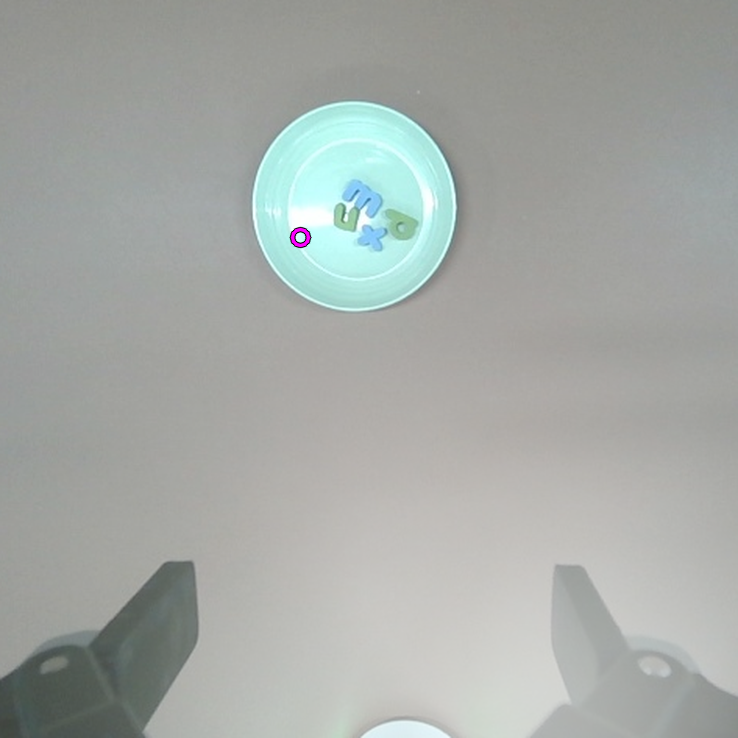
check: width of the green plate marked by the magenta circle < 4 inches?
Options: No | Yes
No
